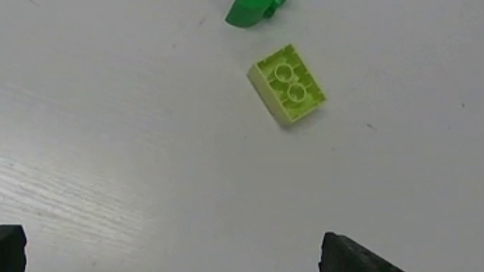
the green brick seen at column 292, row 94 width across = 0.04 meters
the green brick seen at column 292, row 94 depth (from camera) = 0.38 meters
